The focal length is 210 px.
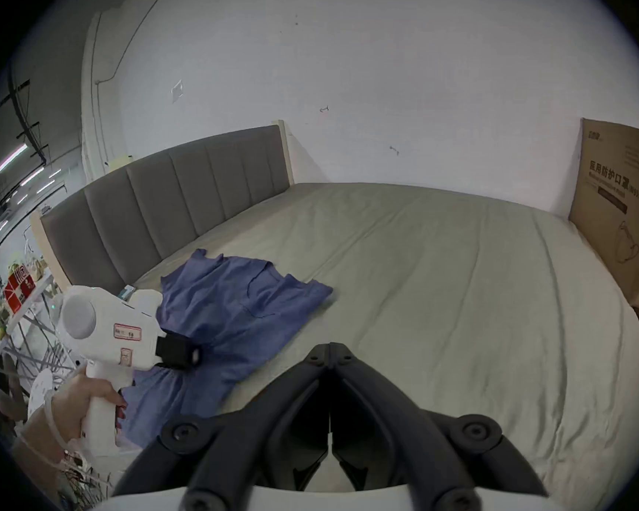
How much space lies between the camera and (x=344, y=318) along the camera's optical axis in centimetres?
31.3

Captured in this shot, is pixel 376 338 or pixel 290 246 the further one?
pixel 290 246

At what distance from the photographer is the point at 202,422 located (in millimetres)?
48

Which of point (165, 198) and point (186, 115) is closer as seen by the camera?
point (165, 198)

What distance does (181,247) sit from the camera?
65.8 cm

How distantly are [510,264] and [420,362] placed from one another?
335 mm

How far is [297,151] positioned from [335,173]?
0.827 ft

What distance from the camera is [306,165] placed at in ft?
3.612

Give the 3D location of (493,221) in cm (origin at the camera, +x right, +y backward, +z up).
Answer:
(54.8, -50.9, 11.2)

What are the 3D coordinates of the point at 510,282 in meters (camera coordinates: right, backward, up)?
(0.377, -0.299, -0.052)

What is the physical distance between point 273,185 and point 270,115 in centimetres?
44.2

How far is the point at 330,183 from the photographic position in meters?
1.049

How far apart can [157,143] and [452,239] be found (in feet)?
9.197

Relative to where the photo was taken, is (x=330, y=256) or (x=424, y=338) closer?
(x=424, y=338)

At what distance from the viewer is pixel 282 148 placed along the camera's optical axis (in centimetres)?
103.1

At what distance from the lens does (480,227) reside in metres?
0.486

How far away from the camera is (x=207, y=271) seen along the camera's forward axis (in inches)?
18.49

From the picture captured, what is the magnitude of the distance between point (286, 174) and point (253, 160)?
247mm

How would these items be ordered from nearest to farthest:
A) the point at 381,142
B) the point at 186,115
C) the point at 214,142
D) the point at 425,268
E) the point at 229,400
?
the point at 229,400, the point at 425,268, the point at 214,142, the point at 381,142, the point at 186,115

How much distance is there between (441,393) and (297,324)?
229 millimetres

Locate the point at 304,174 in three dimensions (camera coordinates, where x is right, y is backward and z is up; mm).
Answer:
(-87, -1139, 458)

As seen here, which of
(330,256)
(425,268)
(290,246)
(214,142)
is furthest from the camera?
(214,142)

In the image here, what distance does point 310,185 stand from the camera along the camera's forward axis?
106.5 centimetres
